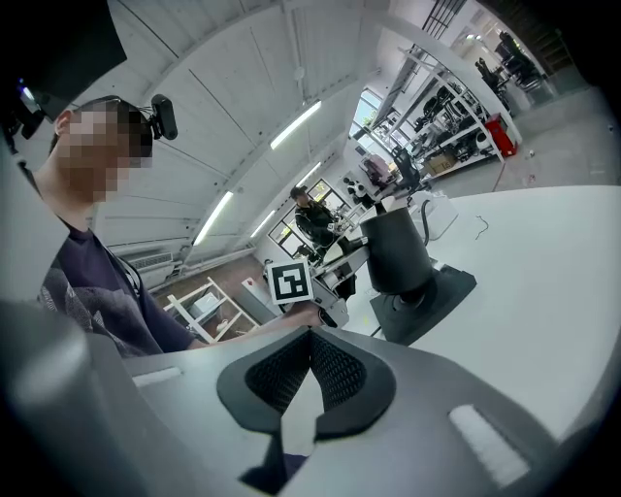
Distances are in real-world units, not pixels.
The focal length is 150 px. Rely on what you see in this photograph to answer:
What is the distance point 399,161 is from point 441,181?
36.75 inches

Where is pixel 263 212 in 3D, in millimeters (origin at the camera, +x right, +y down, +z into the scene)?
(-1460, -1203, 4314)

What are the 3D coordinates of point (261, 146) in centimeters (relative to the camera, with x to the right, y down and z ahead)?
(-88.7, -188.5, 223.6)

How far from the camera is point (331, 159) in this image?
5059mm

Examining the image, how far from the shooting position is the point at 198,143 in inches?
51.93

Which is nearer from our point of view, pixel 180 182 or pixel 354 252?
pixel 354 252

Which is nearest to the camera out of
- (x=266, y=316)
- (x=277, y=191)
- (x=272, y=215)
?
(x=266, y=316)

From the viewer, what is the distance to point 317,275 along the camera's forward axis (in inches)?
9.14

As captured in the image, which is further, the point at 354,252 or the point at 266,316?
the point at 266,316

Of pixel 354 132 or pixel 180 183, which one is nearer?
pixel 180 183

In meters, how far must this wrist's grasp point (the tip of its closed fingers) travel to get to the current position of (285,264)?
0.125

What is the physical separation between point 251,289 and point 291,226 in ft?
7.954

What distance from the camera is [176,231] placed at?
6.862ft

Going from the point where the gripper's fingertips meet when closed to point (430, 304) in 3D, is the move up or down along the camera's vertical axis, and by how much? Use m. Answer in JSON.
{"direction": "down", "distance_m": 0.045}

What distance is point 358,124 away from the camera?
5.074 m

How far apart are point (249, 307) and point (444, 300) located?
4106 mm

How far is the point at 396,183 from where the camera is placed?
268.8 centimetres

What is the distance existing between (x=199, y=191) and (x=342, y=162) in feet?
16.292

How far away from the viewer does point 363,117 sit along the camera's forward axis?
4.742 meters

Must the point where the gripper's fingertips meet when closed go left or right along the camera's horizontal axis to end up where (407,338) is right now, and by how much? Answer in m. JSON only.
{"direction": "right", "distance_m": 0.181}

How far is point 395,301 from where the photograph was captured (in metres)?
0.303

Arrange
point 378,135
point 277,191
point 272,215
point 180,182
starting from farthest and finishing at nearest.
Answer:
point 272,215 > point 277,191 > point 378,135 > point 180,182

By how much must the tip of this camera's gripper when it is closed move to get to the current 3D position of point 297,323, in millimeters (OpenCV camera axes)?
(-17, 73, 134)

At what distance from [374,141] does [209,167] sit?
636.2 centimetres

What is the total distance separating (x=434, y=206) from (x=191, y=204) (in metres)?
2.971

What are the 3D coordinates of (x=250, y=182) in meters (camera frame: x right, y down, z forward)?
(-1.342, -1.546, 2.971)

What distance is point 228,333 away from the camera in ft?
8.697
